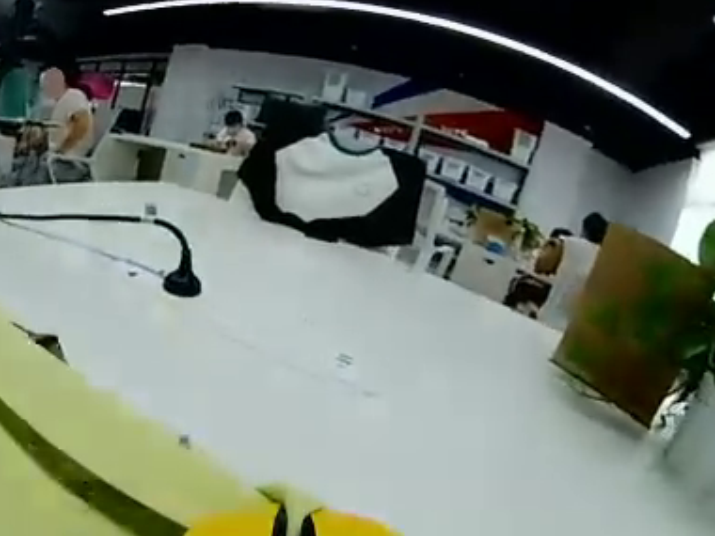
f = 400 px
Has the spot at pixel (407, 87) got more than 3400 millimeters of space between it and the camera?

yes

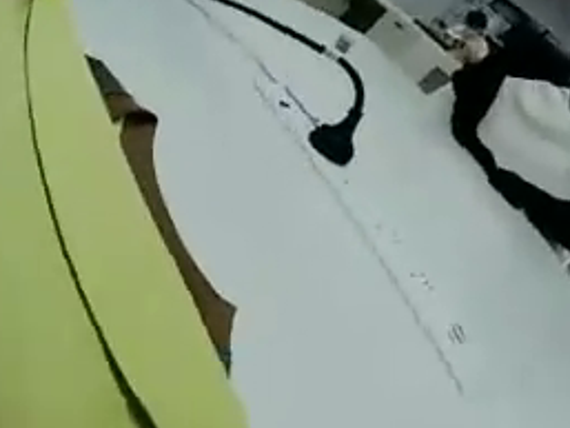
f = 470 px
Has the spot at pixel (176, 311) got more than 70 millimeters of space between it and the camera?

yes

